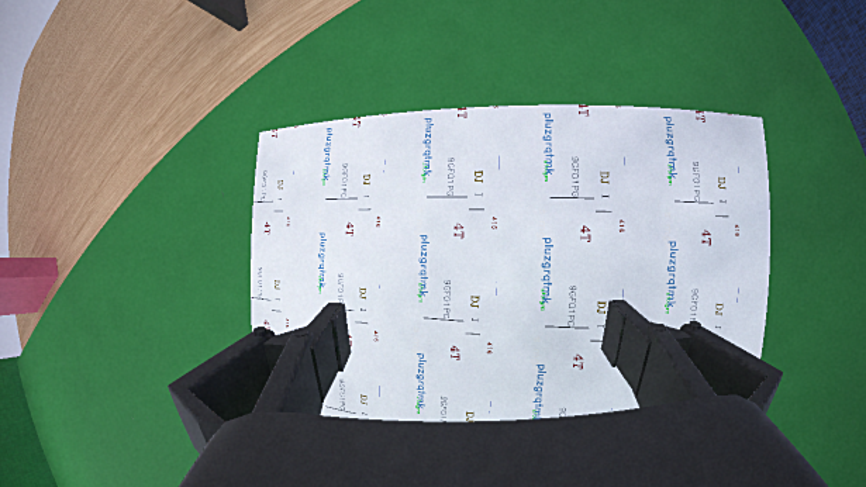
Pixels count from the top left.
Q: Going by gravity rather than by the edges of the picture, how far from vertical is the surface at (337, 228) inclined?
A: 90°.
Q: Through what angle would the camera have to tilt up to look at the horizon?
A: 72°.
